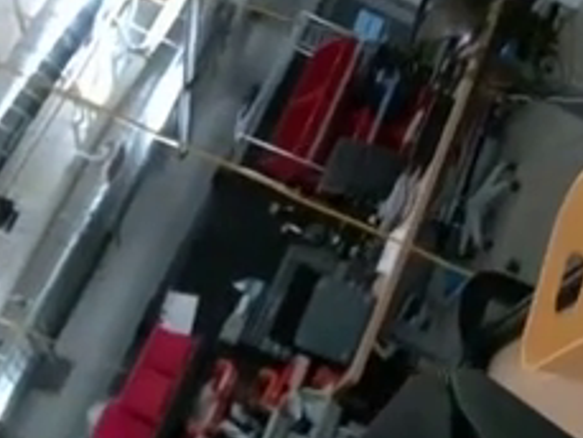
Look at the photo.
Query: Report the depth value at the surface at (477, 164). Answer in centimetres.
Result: 503.1 cm
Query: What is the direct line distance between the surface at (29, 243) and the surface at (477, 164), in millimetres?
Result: 2618 mm
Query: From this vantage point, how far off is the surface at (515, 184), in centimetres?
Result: 436.5 cm
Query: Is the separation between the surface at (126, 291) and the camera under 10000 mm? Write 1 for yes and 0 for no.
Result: 1
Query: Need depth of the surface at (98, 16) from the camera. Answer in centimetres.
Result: 429.1 cm
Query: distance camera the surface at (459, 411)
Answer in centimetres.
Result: 8.8 cm
